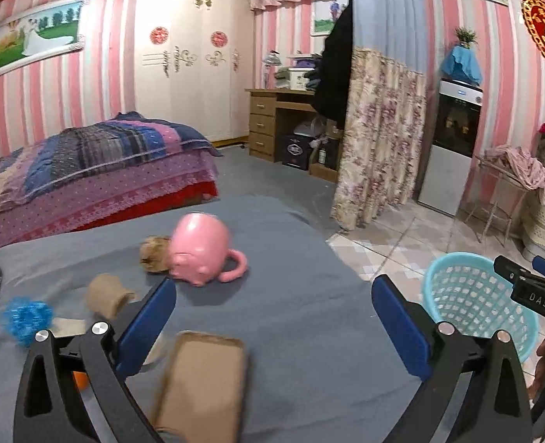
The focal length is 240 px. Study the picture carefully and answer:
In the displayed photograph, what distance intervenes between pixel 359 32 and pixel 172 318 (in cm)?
118.1

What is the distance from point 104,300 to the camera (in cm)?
21.3

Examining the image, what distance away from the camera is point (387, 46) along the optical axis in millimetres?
803

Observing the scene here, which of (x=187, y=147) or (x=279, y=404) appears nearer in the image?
(x=279, y=404)

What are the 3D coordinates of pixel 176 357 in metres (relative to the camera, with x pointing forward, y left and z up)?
(0.199, 0.096, -0.137)

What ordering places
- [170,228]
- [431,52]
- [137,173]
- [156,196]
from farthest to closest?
[431,52]
[156,196]
[137,173]
[170,228]

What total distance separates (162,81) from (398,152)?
2.284 metres

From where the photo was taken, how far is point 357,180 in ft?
3.572

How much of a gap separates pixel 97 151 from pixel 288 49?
239.1 cm

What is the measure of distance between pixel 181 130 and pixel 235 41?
208.9 cm

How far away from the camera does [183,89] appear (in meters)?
2.196

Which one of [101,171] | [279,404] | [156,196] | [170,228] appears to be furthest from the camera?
[156,196]

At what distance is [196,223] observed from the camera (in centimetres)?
28.8

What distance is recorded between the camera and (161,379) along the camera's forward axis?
0.572 ft

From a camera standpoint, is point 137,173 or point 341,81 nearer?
point 137,173

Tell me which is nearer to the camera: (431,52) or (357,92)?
(357,92)

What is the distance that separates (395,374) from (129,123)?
1880 millimetres

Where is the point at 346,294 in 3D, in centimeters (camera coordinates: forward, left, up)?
(28.6, -9.3, -9.3)

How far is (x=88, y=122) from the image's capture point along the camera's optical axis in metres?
2.017

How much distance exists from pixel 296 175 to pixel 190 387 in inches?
78.63

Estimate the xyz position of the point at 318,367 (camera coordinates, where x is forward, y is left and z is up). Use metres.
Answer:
(0.203, -0.045, -0.144)

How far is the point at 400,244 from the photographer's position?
3.977 ft

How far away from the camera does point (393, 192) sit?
4.727ft
